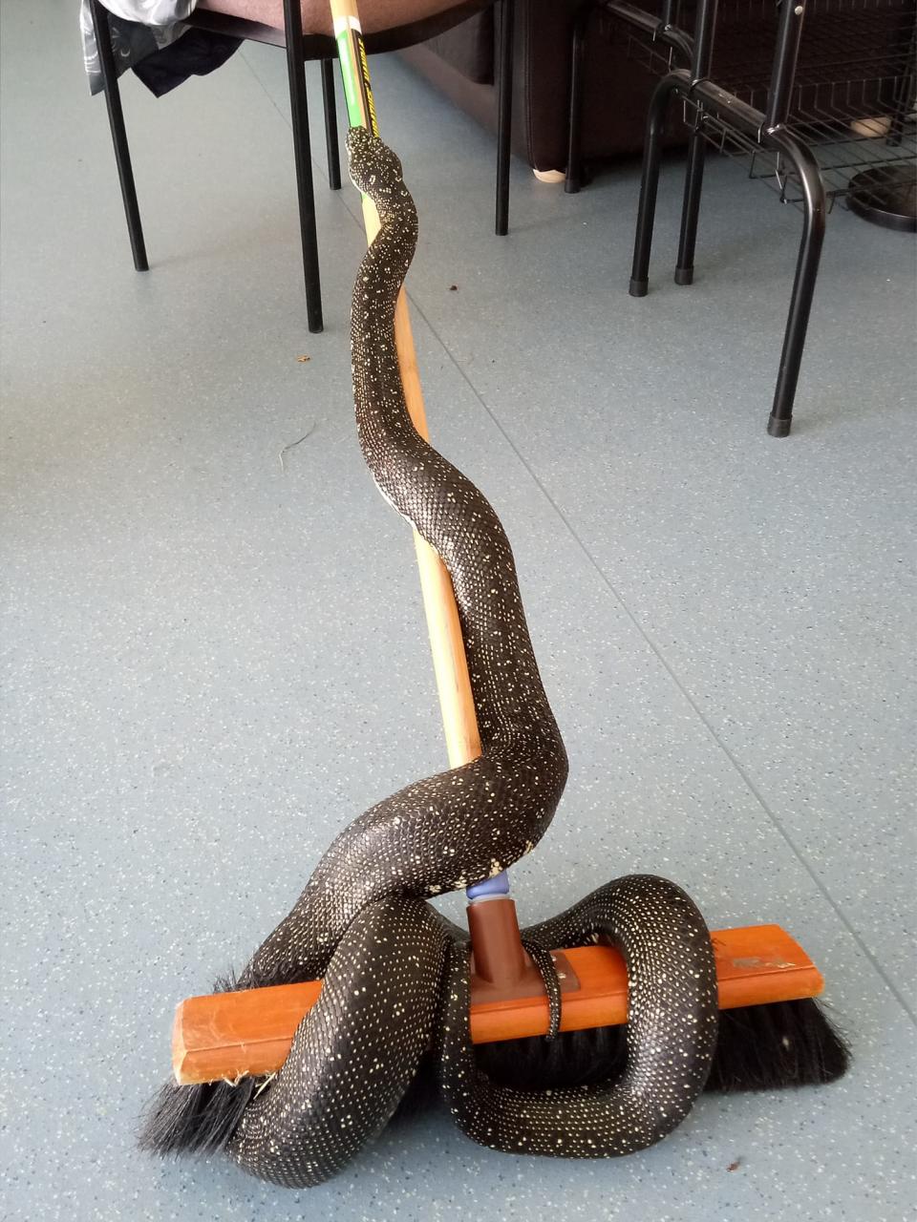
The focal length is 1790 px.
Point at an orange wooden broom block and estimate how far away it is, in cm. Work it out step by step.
Pixel: (593, 1003)
Edge pixels: (173, 1042), (813, 964)
Apparent span = √((813 − 173)² + (1042 − 964)²) = 645 px
Actual span ≈ 40.5 cm
Depth = focal length × actual span / apparent span = 1790 × 40.5 / 645 = 112.4 cm
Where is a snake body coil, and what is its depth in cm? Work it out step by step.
Pixel: (450, 854)
Edge pixels: (370, 136), (479, 1140)
Apparent span = √((479 − 370)² + (1140 − 136)²) = 1010 px
Actual span ≈ 63.3 cm
Depth = focal length × actual span / apparent span = 1790 × 63.3 / 1010 = 112.2 cm
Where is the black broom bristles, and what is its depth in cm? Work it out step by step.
Pixel: (545, 1064)
Edge pixels: (144, 1118), (843, 1040)
Apparent span = √((843 − 144)² + (1118 − 1040)²) = 703 px
Actual span ≈ 45.5 cm
Depth = focal length × actual span / apparent span = 1790 × 45.5 / 703 = 115.9 cm
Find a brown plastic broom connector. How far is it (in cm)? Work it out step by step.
Pixel: (499, 952)
Edge pixels: (485, 895), (510, 1000)
Apparent span = √((510 − 485)² + (1000 − 895)²) = 108 px
Actual span ≈ 6.8 cm
Depth = focal length × actual span / apparent span = 1790 × 6.8 / 108 = 112.7 cm
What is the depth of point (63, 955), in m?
1.299
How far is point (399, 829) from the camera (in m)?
1.112
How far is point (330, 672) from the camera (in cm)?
158.2
